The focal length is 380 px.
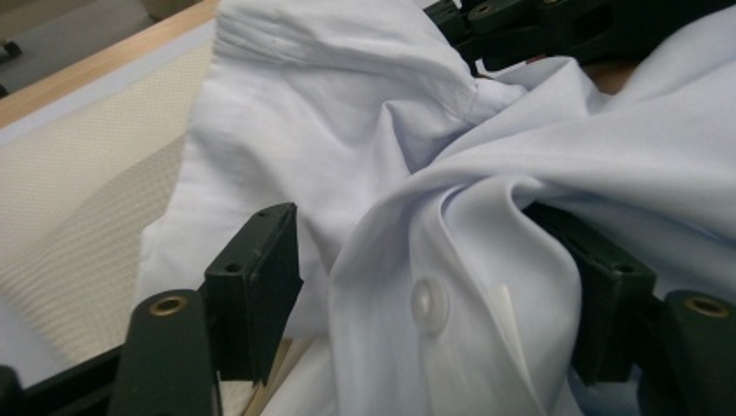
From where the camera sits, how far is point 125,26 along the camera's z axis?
1.640m

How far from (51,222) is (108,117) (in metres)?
0.093

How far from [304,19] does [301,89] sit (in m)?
0.018

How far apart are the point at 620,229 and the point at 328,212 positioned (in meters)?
0.073

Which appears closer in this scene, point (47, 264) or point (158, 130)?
point (47, 264)

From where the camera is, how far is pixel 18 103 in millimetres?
336

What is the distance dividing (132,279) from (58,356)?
0.046 meters

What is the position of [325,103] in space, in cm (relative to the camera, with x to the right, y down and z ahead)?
(-1.2, -2.9, 10.6)

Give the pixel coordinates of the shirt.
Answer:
(452,286)

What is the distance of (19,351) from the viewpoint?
7.35 inches

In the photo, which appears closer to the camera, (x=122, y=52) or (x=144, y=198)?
(x=144, y=198)

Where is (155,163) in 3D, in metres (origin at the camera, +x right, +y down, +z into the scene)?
(-0.145, -0.030, 0.257)

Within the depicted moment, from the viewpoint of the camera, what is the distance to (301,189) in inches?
4.33

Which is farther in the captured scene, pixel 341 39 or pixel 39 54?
pixel 39 54

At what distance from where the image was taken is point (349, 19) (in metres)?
0.095

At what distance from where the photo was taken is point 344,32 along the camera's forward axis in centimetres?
9.6

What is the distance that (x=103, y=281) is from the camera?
20.4 cm

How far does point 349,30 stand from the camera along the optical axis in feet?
0.313
